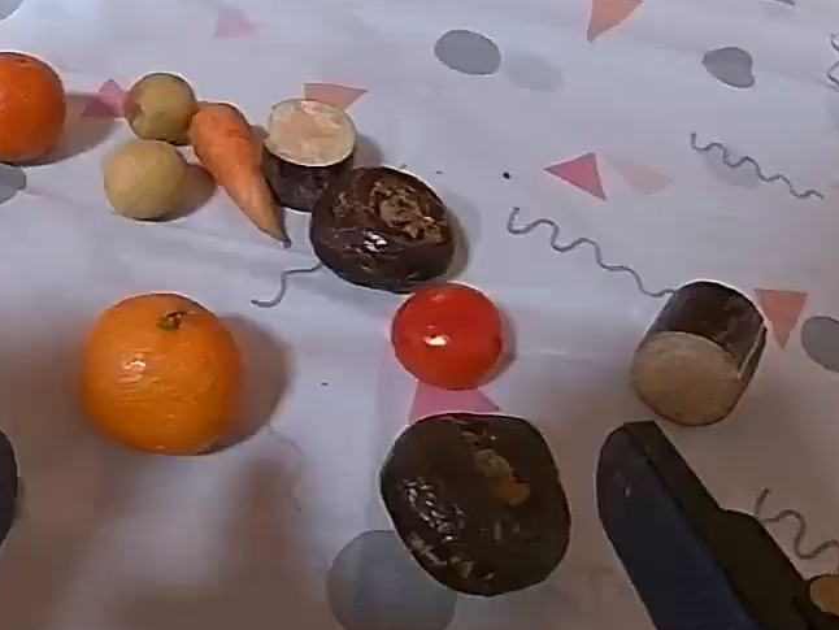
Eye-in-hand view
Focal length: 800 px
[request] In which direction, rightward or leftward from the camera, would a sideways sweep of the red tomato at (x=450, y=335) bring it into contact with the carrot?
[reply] leftward
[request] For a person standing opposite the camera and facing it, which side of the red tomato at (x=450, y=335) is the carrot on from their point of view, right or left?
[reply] right
